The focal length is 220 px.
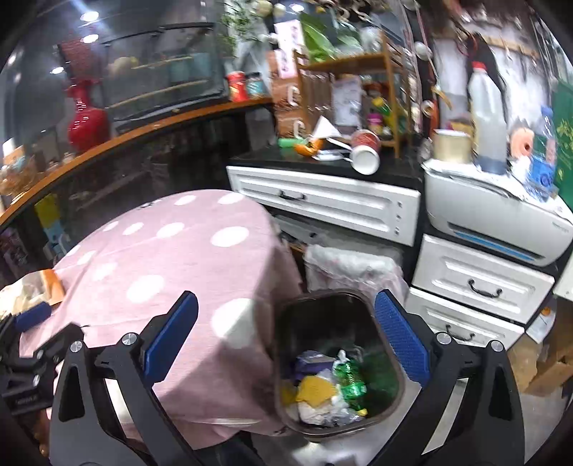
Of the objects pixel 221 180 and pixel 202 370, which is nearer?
pixel 202 370

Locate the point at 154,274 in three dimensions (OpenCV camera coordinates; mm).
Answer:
(-236, 74, 333)

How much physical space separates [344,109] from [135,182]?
179.5cm

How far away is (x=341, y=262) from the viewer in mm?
670

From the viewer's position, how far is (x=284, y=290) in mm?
450

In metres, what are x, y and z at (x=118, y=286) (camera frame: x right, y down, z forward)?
(-0.315, 0.100, 0.311)

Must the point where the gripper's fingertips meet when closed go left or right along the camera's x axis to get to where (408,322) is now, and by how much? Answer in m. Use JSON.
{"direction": "right", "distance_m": 0.049}

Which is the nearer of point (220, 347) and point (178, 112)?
point (220, 347)

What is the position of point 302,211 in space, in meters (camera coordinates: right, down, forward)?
(0.049, -0.069, 0.722)

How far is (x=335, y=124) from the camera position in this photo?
0.720 meters

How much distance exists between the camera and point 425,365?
0.180ft

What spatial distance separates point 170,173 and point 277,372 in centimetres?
171.6

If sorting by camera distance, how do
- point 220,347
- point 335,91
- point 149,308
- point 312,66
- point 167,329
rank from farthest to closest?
point 335,91 → point 312,66 → point 149,308 → point 220,347 → point 167,329

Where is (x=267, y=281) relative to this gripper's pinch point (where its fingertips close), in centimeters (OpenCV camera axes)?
(-3.1, 3.4, 18.2)

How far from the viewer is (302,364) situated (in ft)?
1.571

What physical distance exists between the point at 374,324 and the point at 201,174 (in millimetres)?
1597

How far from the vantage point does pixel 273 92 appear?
86.9cm

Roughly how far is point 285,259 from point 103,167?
199.3 cm

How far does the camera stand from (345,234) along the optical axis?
0.790 metres

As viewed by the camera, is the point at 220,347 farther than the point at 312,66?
No

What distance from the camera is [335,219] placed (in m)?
0.641

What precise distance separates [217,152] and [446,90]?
1580 millimetres

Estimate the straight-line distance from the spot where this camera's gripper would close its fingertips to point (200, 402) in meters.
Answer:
0.187

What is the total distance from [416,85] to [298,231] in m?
0.743

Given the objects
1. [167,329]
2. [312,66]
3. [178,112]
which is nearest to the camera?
[167,329]

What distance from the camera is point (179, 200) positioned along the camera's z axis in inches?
25.69

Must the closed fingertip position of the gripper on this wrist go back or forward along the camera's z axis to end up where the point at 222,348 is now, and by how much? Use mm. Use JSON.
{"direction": "forward", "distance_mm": 81}
